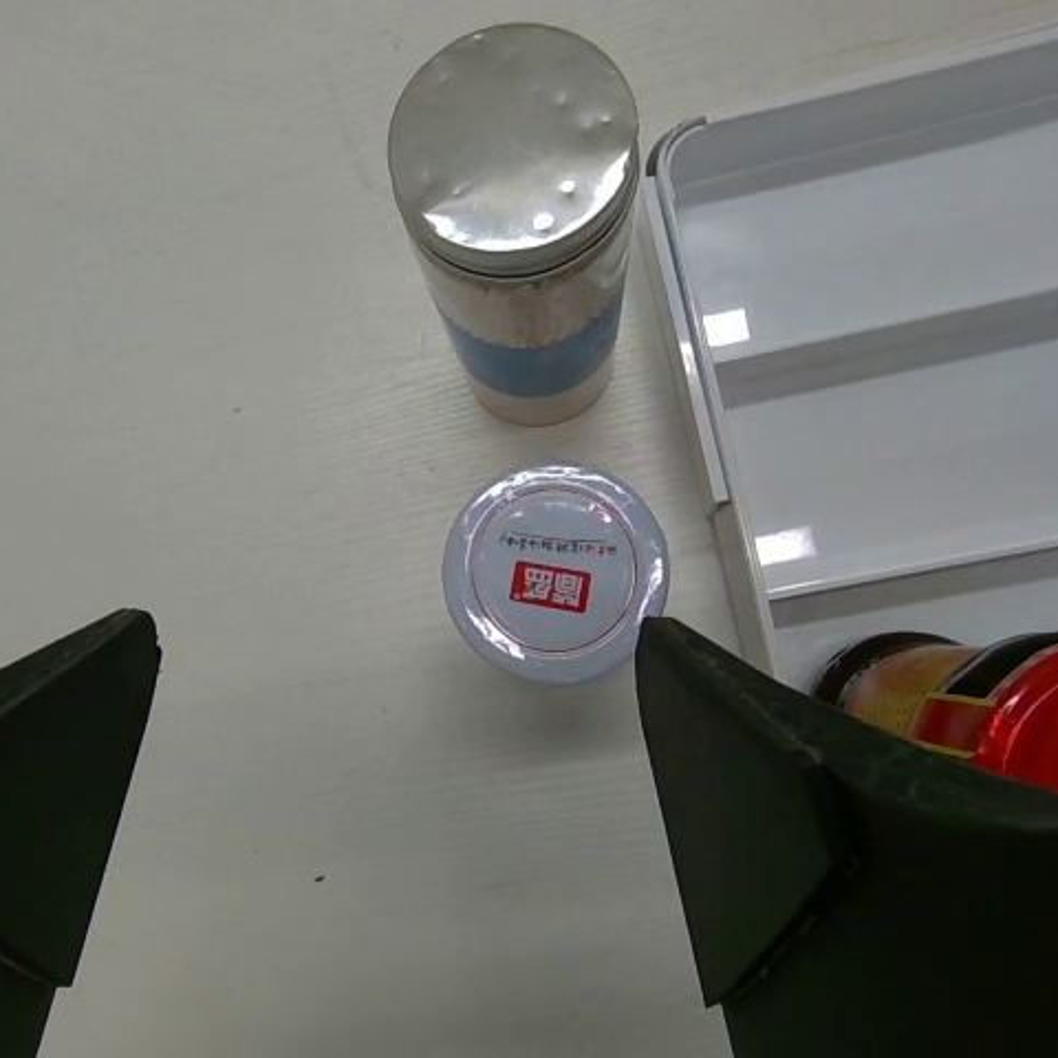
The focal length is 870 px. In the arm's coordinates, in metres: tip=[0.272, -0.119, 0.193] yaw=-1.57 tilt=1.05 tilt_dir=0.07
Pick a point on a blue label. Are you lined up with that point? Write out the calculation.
Blue label: pixel (549, 369)
Where the gripper would land if lowered straight down: (475, 660)
Gap right in the picture ≈ 0.030 m
Gap up in the picture ≈ 0.088 m
Picture right, in the arm's axes = (cos(yaw), sin(yaw)) = (cos(-1.57), sin(-1.57)) = (0.001, -1.000)
Picture up, in the arm's axes = (-sin(yaw), cos(yaw)) = (1.000, 0.001)
Move = gap right * picture right + gap up * picture up = 0.030 * (0.001, -1.000) + 0.088 * (1.000, 0.001) = (0.088, -0.030) m
New position = tip + move = (0.272, -0.119) + (0.088, -0.030) = (0.360, -0.149) m
Distance to move = sqrt(0.088^2 + (-0.030)^2) = 0.093 m
Lined up (within 0.02 m)? 0.093 >= 0.02, so no
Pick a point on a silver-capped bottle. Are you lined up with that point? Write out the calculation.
Silver-capped bottle: pixel (514, 131)
Where the gripper would land if lowered straight down: (475, 660)
Gap right in the picture ≈ 0.023 m
Gap up in the picture ≈ 0.114 m
Picture right, in the arm's axes = (cos(yaw), sin(yaw)) = (cos(-1.57), sin(-1.57)) = (0.001, -1.000)
Picture up, in the arm's axes = (-sin(yaw), cos(yaw)) = (1.000, 0.001)
Move = gap right * picture right + gap up * picture up = 0.023 * (0.001, -1.000) + 0.114 * (1.000, 0.001) = (0.114, -0.023) m
New position = tip + move = (0.272, -0.119) + (0.114, -0.023) = (0.386, -0.142) m
Distance to move = sqrt(0.114^2 + (-0.023)^2) = 0.116 m
Lined up (within 0.02 m)? 0.116 >= 0.02, so no
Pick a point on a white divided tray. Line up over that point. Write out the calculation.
White divided tray: pixel (895, 263)
Where the gripper would land if lowered straight down: (475, 660)
Gap right in the picture ≈ 0.157 m
Gap up in the picture ≈ 0.143 m
Picture right, in the arm's axes = (cos(yaw), sin(yaw)) = (cos(-1.57), sin(-1.57)) = (0.001, -1.000)
Picture up, in the arm's axes = (-sin(yaw), cos(yaw)) = (1.000, 0.001)
Move = gap right * picture right + gap up * picture up = 0.157 * (0.001, -1.000) + 0.143 * (1.000, 0.001) = (0.143, -0.157) m
New position = tip + move = (0.272, -0.119) + (0.143, -0.157) = (0.415, -0.276) m
Distance to move = sqrt(0.143^2 + (-0.157)^2) = 0.212 m
Lined up before moving (within 0.02 m)? 0.212 >= 0.02, so no
